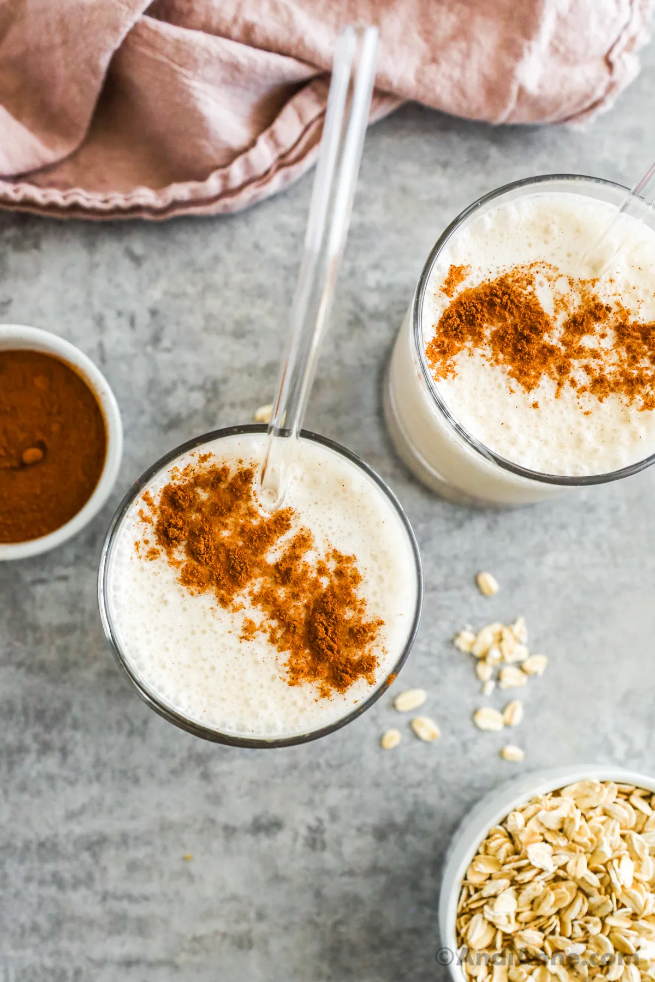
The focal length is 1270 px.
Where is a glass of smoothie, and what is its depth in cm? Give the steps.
Pixel: (260, 590)
Edge pixels: (101, 569), (420, 611)
Apparent size = sqrt((420 - 101)**2 + (611 - 569)**2) = 322 px
True size ~ 8.4 cm
Depth = focal length * true size / apparent size = 1270 * 8.4 / 322 = 33.1 cm
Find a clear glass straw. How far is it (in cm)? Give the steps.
Pixel: (319, 250)
Edge pixels: (272, 510), (362, 30)
Apparent size = sqrt((362 - 272)**2 + (510 - 30)**2) = 488 px
True size ~ 10.5 cm
Depth = focal length * true size / apparent size = 1270 * 10.5 / 488 = 27.3 cm
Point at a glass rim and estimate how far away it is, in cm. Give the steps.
Pixel: (168, 709)
Edge pixels: (248, 423), (248, 744)
Apparent size = 744 - 423 = 321 px
True size ~ 8.4 cm
Depth = focal length * true size / apparent size = 1270 * 8.4 / 321 = 33.2 cm
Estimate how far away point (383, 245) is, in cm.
39.0
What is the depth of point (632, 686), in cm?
39.1
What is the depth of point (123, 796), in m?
0.38
